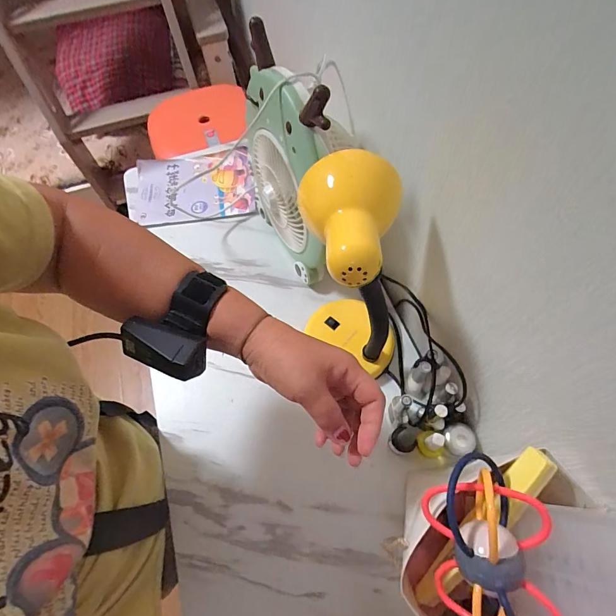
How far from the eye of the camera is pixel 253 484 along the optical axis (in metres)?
0.487

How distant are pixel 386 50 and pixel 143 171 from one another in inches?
23.22

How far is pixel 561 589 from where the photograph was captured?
10.59 inches

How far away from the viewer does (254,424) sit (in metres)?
0.526

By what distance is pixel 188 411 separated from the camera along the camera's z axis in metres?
0.531

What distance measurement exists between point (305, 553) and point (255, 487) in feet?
0.327

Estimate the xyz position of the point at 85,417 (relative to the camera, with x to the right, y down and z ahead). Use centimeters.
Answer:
(-17.0, 8.3, 27.3)

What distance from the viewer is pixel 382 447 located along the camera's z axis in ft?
1.617

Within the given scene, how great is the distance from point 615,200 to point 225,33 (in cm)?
129.5

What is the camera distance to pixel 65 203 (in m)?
0.298

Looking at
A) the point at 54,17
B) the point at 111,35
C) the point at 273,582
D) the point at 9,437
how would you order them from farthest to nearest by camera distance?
the point at 54,17 → the point at 111,35 → the point at 273,582 → the point at 9,437

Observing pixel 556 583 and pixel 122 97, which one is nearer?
pixel 556 583

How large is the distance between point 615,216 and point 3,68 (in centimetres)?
210.2

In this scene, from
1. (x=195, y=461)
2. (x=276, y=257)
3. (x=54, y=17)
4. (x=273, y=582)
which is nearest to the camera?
(x=273, y=582)

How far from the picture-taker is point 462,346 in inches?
17.59

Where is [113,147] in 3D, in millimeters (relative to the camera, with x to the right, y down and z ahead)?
(-729, -603, 1347)

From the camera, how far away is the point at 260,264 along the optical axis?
2.163 feet

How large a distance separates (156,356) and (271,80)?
0.367 m

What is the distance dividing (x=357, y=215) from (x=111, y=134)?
135.9 cm

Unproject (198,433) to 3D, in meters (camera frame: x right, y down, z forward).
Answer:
(-0.159, 0.181, 0.520)

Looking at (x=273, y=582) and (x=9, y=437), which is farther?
(x=273, y=582)

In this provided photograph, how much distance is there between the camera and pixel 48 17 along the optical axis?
164.2cm

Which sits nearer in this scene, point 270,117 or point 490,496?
point 490,496
